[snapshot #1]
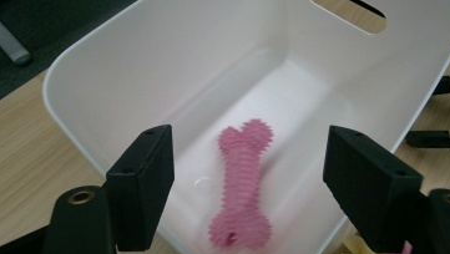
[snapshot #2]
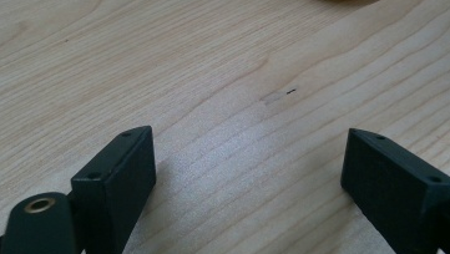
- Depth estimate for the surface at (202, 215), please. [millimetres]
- 98 mm, roughly.
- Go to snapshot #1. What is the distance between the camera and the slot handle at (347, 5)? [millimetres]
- Somewhere near 407 mm.
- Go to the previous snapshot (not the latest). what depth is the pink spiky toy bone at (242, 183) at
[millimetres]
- Roughly 256 mm from the viewpoint.
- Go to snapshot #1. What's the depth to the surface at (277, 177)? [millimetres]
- Around 281 mm.
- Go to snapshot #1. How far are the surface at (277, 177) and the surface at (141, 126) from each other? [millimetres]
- They're about 149 mm apart.
